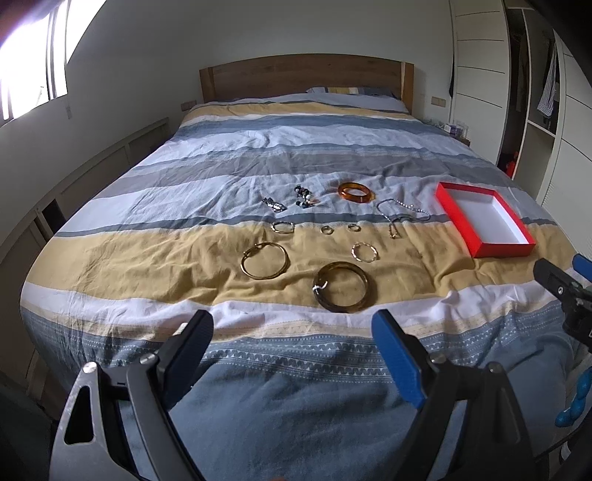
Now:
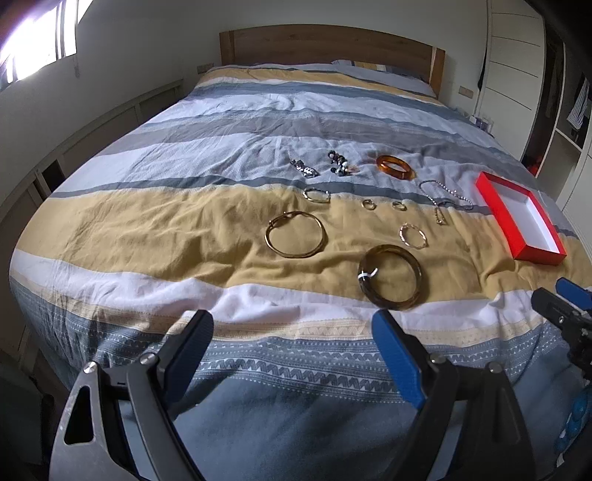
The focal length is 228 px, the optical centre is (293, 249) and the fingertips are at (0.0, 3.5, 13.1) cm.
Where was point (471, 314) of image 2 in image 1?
[419, 312]
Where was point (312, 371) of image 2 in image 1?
[270, 355]
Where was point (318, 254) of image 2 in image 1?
[281, 275]
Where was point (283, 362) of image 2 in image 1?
[250, 350]
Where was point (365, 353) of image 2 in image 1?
[312, 345]
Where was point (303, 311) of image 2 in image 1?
[267, 317]
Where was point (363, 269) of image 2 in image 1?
[316, 283]
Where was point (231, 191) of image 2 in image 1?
[213, 230]
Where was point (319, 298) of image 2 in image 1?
[280, 307]
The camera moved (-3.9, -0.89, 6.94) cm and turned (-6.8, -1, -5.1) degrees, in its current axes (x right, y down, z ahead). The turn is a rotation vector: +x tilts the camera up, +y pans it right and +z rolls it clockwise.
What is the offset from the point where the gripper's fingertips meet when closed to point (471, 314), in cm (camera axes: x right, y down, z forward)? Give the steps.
Same point in image 1: (419, 312)
Lens distortion: too large to triangulate
Estimated depth ~ 19.0 cm
Right of the camera ~ 20.0 cm
Down from the camera ~ 7.3 cm
Offset = (right, down, depth) - fingertips = (20.0, 7.3, 19.0) - (0.0, 3.5, 13.1) = (20.0, 3.8, 5.9) cm
Would the fingertips close on that exact spot? no
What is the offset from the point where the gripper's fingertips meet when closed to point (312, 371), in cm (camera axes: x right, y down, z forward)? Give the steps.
Same point in image 1: (270, 355)
Lens distortion: large, but it has little effect on this depth
Without the rotation = (270, 355) rotated by (6.8, 1, 5.1) degrees = (267, 321)
Parallax in y = 321 - 371 = -50 px
Pixels from centre = 321 - 249 = 72 px
Depth = (focal length * move down - pixels from centre * move ahead) / parallax = (228 * (-0.89) - 72 * 6.94) / (-50) = (-202.92 - 499.68) / (-50) = -702.6 / (-50) = 14.1 cm
Right of the camera ~ 1.4 cm
Down from the camera ~ 8.4 cm
Offset = (right, down, depth) - fingertips = (1.4, 8.4, 14.1) - (0.0, 3.5, 13.1) = (1.4, 4.9, 1.0) cm
Would the fingertips close on that exact spot? no
